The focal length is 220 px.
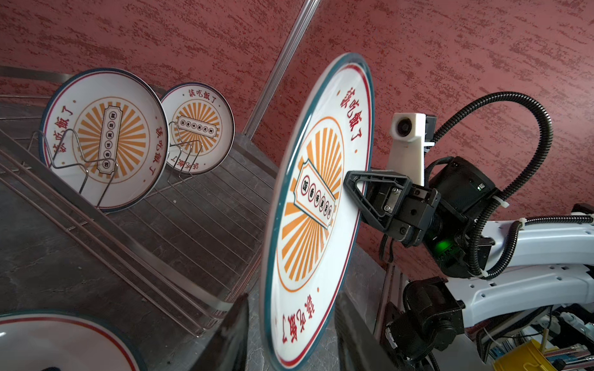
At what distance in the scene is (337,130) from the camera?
17.5 centimetres

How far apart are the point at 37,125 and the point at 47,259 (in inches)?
10.59

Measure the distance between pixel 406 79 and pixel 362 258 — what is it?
0.53 metres

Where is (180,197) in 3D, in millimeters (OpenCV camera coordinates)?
(-230, 22, 421)

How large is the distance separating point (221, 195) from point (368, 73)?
0.42m

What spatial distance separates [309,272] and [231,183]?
0.44 metres

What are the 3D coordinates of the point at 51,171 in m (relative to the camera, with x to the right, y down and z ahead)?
(-0.228, -0.012, 0.194)

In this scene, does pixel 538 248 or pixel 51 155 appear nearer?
pixel 51 155

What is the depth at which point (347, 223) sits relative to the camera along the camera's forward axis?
9.42 inches

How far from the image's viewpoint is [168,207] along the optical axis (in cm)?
38.5

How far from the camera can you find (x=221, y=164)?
0.60 metres

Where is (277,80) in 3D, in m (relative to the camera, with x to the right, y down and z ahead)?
(-0.078, -0.390, 0.853)

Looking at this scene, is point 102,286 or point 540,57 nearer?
point 102,286

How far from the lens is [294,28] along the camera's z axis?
2.555ft

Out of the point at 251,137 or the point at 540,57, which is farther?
the point at 251,137

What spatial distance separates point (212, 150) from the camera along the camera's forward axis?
454 mm

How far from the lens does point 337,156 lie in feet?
0.62

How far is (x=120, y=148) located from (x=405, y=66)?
0.74 metres

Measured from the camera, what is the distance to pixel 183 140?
45.5 centimetres

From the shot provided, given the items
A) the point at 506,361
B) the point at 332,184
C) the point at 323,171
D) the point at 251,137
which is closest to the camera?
the point at 323,171

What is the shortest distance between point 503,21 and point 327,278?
0.77m

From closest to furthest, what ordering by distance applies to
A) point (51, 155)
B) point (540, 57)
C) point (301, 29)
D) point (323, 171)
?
1. point (323, 171)
2. point (51, 155)
3. point (540, 57)
4. point (301, 29)

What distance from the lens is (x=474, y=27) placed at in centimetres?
58.0
